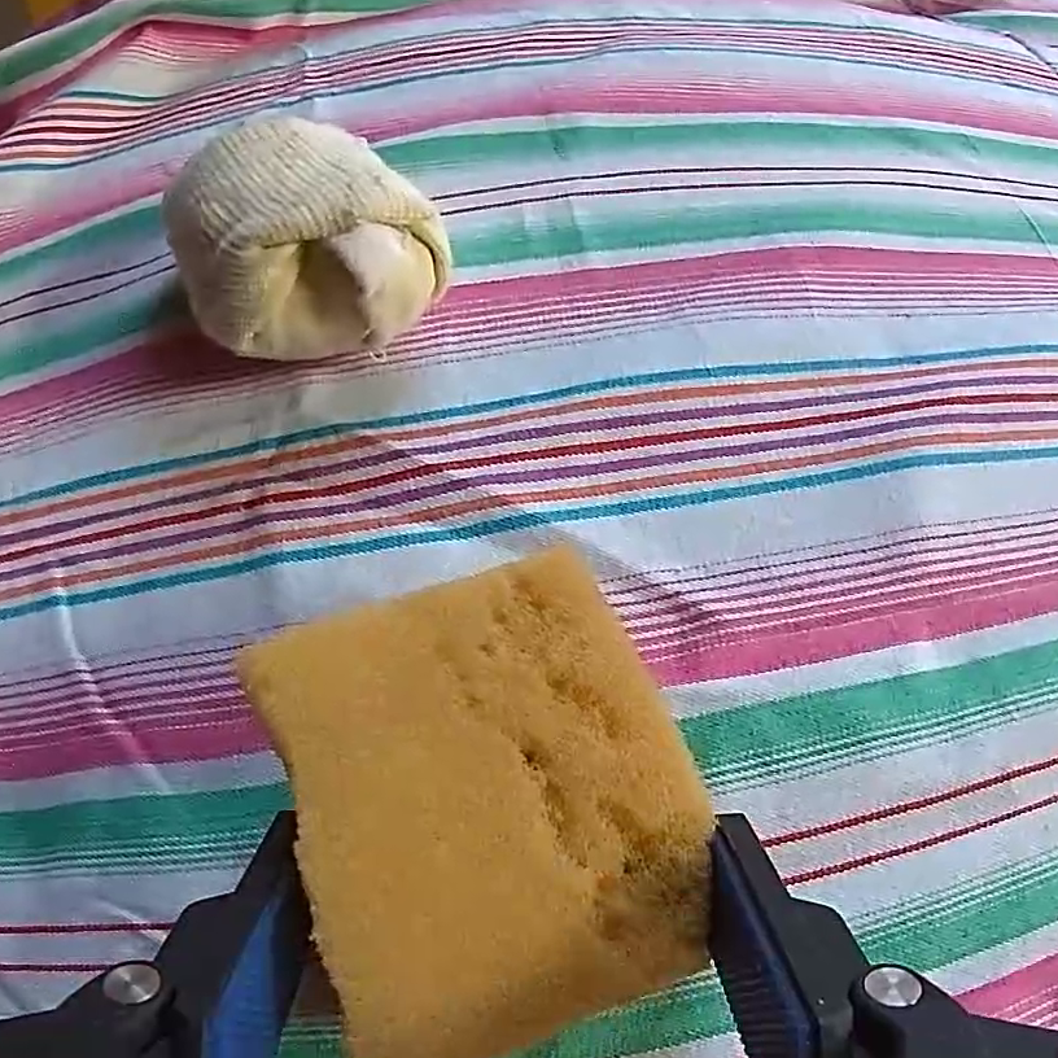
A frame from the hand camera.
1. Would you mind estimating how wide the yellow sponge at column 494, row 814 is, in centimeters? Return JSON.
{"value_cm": 5.6}
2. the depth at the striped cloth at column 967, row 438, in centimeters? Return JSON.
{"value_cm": 16.2}
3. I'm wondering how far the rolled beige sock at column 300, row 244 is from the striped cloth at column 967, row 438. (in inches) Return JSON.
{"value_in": 6.1}
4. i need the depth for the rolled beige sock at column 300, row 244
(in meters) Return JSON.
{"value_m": 0.146}
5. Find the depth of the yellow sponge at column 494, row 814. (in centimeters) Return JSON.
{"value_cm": 10.2}
